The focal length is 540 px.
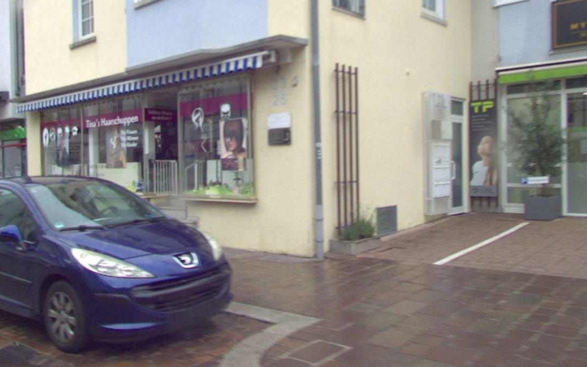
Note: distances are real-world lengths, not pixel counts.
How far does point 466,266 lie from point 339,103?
306cm

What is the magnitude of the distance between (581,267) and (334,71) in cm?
430

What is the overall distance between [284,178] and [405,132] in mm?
3179

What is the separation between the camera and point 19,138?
14894 millimetres

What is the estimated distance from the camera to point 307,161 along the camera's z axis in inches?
325

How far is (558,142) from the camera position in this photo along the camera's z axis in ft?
37.3

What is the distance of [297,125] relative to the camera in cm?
833

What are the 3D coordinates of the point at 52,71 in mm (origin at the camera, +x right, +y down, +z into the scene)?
(-6074, -2761, 13026)

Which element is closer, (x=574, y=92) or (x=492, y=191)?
(x=574, y=92)

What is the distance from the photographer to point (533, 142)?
11220 millimetres

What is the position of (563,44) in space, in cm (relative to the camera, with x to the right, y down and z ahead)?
(550, -280, 1168)

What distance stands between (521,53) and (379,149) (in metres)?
4.73

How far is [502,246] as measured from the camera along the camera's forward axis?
8.74 meters

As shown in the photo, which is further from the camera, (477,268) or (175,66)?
(175,66)

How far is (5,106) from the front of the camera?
48.9ft

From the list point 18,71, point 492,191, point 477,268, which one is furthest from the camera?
point 18,71

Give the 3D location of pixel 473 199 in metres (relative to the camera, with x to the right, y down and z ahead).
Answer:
(4.13, 0.34, 13.00)

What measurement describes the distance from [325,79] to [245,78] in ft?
5.01

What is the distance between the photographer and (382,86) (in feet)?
32.6

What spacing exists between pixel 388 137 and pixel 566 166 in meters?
4.36

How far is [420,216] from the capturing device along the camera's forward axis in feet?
36.1

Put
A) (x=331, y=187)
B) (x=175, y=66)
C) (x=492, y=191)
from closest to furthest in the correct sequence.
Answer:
(x=331, y=187) → (x=175, y=66) → (x=492, y=191)

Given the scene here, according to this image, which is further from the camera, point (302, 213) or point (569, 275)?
point (302, 213)
